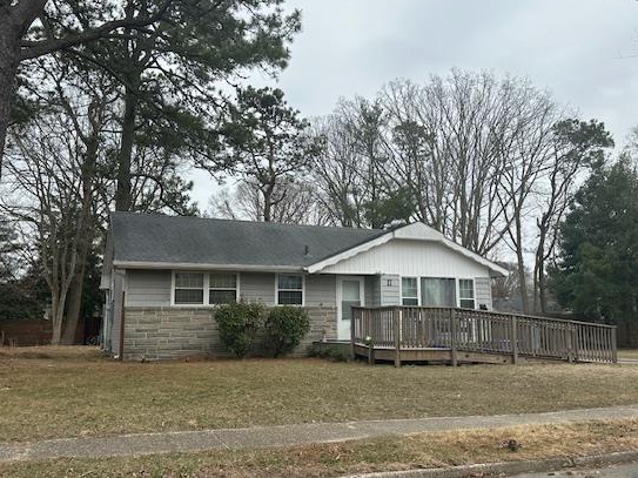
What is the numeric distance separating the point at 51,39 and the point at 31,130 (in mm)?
13570

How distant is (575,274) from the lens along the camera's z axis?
30.0 metres

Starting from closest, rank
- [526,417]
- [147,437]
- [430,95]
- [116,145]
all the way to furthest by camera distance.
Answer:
[147,437] → [526,417] → [116,145] → [430,95]

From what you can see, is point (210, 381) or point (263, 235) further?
point (263, 235)

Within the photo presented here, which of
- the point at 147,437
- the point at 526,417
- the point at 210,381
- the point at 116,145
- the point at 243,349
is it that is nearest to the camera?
the point at 147,437

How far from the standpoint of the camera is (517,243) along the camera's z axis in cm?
3904

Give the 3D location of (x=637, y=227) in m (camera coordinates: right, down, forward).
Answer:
(15.11, -0.56, 28.90)

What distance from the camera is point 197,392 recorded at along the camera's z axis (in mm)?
10303

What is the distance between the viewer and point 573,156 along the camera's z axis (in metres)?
37.1

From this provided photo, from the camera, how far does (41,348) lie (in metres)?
23.6

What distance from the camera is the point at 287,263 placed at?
59.6 feet

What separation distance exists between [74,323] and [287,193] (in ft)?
53.8

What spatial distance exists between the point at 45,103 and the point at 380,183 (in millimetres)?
22279

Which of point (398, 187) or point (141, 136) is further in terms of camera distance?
point (398, 187)

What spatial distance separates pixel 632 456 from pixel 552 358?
899 cm

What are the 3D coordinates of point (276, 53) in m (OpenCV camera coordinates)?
(-1.05, -4.62, 15.42)

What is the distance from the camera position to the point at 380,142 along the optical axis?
37.6 metres

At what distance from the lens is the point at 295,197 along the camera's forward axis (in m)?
43.1

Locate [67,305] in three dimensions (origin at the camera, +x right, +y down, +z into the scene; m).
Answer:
(-14.06, 3.75, 35.16)

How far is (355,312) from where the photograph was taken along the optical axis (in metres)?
16.5

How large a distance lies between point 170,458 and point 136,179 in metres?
27.4

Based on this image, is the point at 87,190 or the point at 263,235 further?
the point at 87,190

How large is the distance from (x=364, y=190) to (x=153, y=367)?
1029 inches
